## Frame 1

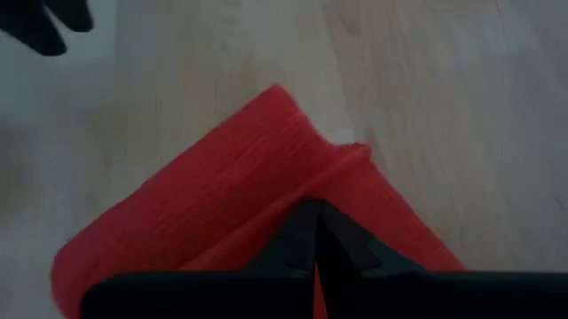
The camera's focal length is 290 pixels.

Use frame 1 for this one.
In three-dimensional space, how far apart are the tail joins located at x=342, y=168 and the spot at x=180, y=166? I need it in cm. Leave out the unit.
5.7
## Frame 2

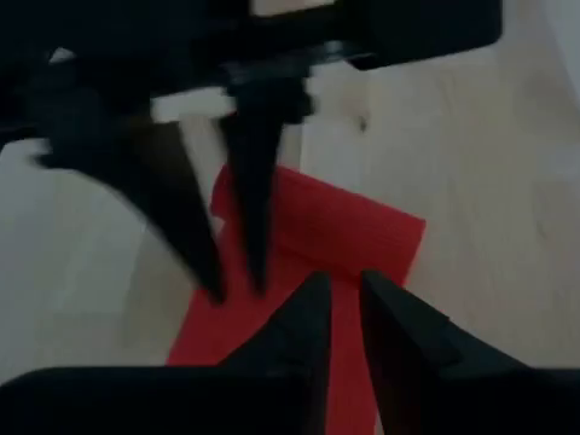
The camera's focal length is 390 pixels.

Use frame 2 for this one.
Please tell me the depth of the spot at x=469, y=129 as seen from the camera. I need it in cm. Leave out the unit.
23.9
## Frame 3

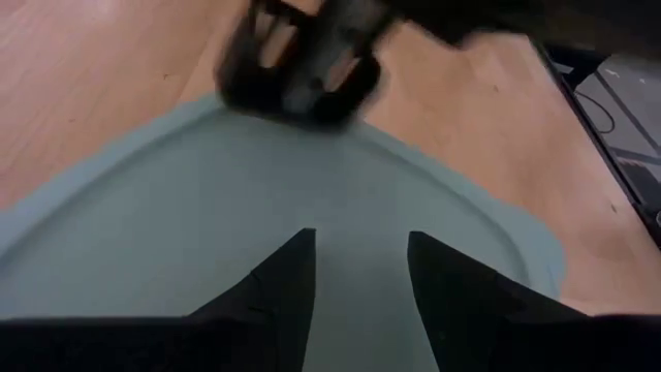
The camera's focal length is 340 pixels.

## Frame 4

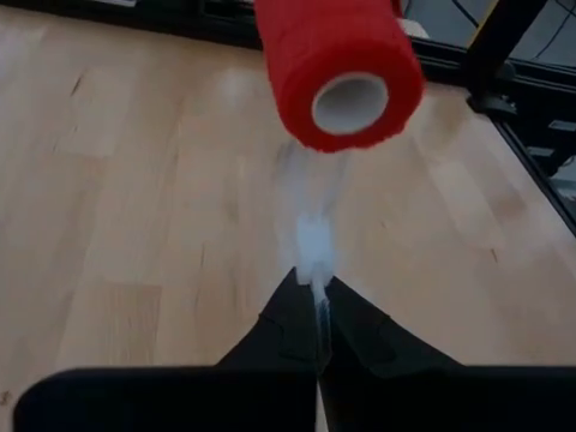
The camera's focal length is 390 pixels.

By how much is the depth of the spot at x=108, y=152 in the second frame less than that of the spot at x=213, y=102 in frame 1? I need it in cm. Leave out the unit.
3.2
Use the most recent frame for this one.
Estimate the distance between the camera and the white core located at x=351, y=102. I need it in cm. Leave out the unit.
10.6
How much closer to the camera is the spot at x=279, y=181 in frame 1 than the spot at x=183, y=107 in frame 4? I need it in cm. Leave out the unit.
22.3
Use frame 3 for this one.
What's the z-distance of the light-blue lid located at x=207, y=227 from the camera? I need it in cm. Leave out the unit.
12.2
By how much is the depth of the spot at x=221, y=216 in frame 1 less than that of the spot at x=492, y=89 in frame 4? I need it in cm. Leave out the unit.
37.8
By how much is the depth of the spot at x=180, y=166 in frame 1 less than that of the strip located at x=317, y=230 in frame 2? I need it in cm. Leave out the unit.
8.3
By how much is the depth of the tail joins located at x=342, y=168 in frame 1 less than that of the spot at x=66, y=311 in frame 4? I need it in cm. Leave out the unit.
8.8
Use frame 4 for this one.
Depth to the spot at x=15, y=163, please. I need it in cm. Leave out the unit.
24.3
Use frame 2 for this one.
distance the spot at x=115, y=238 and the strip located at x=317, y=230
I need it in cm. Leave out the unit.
12.1
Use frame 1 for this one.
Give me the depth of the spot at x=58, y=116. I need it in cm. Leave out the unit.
17.3
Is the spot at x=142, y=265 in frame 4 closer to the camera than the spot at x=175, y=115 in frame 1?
no
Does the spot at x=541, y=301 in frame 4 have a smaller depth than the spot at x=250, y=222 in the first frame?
no
